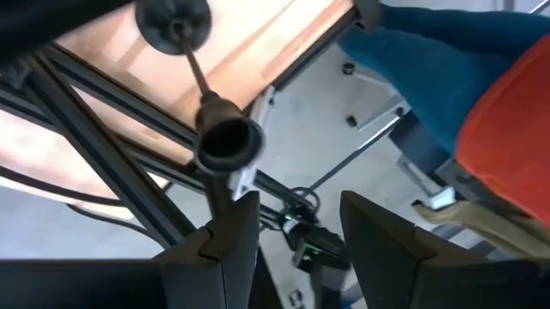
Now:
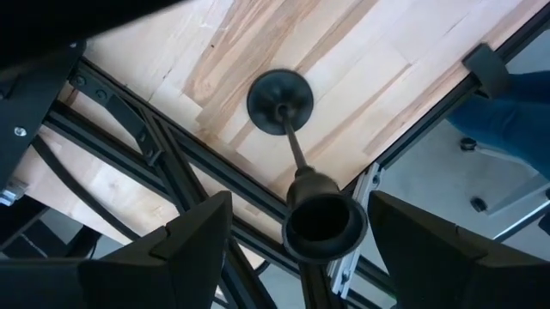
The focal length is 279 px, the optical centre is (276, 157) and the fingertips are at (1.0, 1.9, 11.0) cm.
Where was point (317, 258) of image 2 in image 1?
[224, 172]
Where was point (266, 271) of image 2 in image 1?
[172, 190]
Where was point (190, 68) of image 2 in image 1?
out of view
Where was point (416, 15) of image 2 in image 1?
out of view
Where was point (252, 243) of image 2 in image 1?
[155, 167]
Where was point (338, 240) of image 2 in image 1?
[240, 157]
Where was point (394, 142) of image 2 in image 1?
[288, 67]
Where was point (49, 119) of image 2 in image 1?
out of view
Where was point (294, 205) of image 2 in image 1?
[203, 129]
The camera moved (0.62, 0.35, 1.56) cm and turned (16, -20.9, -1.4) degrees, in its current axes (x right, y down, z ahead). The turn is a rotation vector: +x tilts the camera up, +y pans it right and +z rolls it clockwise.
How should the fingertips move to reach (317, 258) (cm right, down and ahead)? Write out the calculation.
Same point in image 1: (224, 172)
Lens distortion: small, but the shift is too small to rely on once the turn is undone
Depth ~ 10.2 cm
Right of the camera = (x - centre x) * depth / focal length = (317 - 276) * 10.2 / 279 = 1.5 cm
Down from the camera = (y - centre y) * depth / focal length = (258 - 157) * 10.2 / 279 = 3.7 cm
Offset = (right, down, depth) - fingertips = (1.5, 3.7, 10.2) - (1.0, 1.9, 11.0) = (0.5, 1.8, -0.8) cm
Between the fingers? maybe
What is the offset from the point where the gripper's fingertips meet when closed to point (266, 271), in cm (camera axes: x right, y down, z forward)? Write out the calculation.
Same point in image 1: (172, 190)
Lens distortion: small
With the camera's turn undone = (172, 190) rotated by (-16, 20.9, 1.4) degrees = (274, 268)
Parallax in x = 274 - 266 = 8 px, too small to triangulate
Depth ~ 30.2 cm
Right of the camera ~ -1.1 cm
Down from the camera ~ 12.5 cm
Offset = (right, down, depth) - fingertips = (-1.1, 12.5, 30.2) - (1.0, 1.9, 11.0) = (-2.1, 10.6, 19.2) cm
Between the fingers? no
